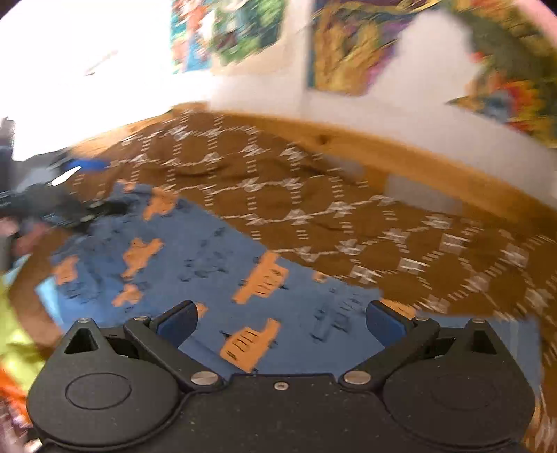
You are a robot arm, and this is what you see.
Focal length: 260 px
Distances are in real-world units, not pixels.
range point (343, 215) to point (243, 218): 167 mm
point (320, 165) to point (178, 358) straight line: 462 mm
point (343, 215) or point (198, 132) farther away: point (198, 132)
